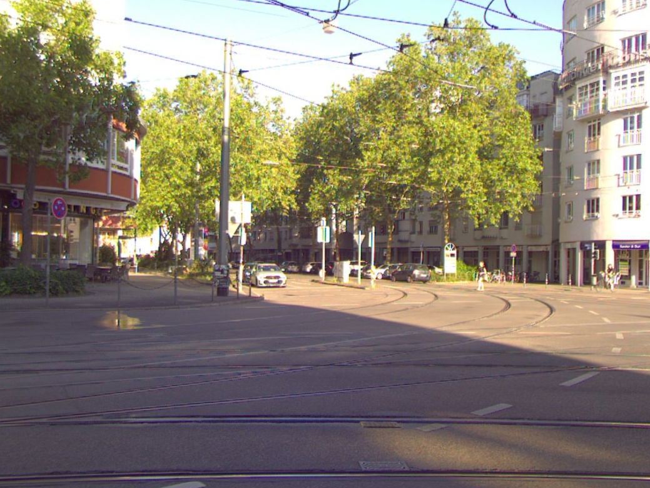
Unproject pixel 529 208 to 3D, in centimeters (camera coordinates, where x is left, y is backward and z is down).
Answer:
(-2010, -6189, -333)

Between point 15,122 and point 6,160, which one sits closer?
point 15,122

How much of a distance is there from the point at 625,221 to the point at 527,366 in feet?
136

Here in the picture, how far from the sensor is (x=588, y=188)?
48.1m

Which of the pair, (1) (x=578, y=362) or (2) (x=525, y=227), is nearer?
(1) (x=578, y=362)

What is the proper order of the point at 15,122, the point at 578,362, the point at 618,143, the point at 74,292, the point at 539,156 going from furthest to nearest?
the point at 539,156, the point at 618,143, the point at 74,292, the point at 15,122, the point at 578,362

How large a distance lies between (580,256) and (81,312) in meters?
54.3

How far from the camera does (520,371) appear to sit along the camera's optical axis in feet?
27.0

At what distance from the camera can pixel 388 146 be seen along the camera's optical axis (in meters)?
51.9

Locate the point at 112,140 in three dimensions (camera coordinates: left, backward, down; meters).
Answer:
(10.32, -29.36, -4.83)

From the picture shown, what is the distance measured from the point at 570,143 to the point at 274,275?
92.0 feet

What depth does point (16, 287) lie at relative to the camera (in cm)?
1998

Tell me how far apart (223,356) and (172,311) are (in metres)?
7.82

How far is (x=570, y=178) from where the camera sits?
50208 mm

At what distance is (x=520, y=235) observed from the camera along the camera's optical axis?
62865 millimetres

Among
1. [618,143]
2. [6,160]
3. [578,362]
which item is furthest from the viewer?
[618,143]

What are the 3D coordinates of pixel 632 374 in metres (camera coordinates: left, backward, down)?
(-3.95, -8.14, 1.62)

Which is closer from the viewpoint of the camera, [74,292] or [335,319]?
[335,319]

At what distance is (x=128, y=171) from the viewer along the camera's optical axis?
3074 centimetres

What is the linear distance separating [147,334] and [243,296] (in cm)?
1244

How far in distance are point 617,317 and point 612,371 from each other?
9.03 meters

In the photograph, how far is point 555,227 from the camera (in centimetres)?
5342

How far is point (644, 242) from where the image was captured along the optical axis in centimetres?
4446
